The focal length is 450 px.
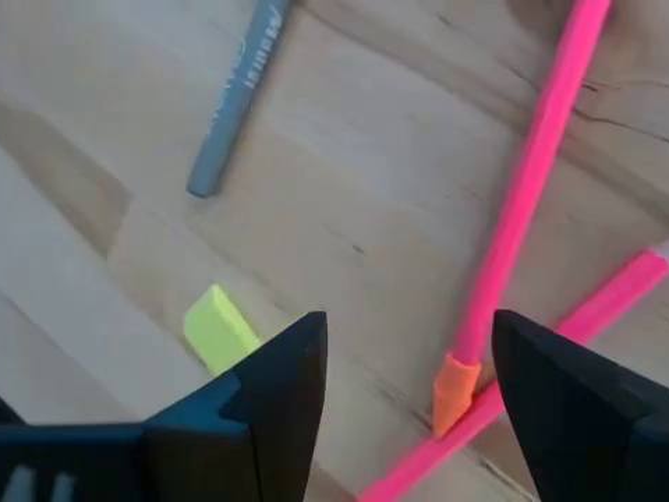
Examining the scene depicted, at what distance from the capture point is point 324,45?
0.128 meters

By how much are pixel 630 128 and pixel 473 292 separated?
55 millimetres

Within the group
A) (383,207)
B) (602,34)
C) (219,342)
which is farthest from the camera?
(219,342)

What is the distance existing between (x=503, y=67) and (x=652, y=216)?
2.03 inches

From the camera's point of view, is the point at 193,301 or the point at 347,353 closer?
the point at 347,353

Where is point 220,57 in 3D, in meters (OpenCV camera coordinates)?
(-0.035, -0.060, 0.143)

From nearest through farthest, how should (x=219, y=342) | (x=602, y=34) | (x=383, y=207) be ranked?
(x=602, y=34) < (x=383, y=207) < (x=219, y=342)

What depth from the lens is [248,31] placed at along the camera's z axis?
13.6 centimetres

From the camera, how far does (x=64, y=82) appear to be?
0.171 m

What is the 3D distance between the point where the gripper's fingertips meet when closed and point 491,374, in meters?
0.034

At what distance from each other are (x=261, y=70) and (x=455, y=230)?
2.94 inches

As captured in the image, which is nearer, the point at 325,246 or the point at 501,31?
the point at 501,31

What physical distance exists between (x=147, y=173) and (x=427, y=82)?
0.334ft

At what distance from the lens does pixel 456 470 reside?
0.440 feet

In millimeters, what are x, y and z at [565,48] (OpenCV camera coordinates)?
(54, -48, 101)

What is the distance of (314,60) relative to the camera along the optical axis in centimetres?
13.0

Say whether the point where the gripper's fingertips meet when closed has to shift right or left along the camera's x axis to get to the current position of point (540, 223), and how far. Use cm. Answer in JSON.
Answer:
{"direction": "right", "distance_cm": 3.3}

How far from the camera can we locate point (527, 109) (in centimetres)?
10.9

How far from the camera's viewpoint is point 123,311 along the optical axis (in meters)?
0.180

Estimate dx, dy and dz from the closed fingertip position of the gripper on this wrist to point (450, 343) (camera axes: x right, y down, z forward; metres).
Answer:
(0.014, 0.008, 0.020)

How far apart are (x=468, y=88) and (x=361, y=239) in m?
0.051

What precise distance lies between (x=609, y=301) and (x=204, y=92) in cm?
13.3

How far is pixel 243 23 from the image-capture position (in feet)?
0.451

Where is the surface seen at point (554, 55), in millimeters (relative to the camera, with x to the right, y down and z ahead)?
(53, -48, 105)

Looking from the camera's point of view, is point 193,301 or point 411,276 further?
point 193,301

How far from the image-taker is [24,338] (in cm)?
20.8

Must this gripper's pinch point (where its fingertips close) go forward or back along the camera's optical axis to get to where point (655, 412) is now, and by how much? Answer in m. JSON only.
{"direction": "back", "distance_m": 0.052}
